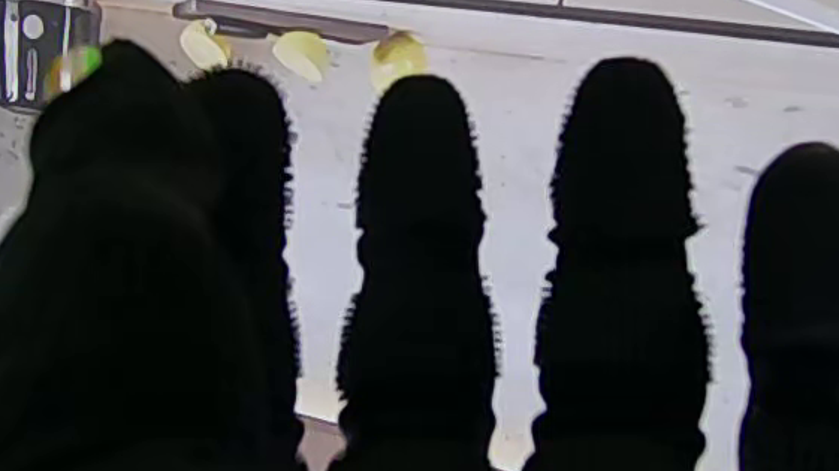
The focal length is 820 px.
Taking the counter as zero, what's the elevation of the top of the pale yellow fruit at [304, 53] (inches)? 5.9
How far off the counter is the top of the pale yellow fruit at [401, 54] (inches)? 5.9
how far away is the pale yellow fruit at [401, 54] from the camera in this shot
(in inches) 22.9
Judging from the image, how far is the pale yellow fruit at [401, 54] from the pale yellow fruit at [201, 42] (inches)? 6.3
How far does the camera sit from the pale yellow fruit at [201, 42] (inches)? 24.4
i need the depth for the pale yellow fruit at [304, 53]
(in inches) 23.6
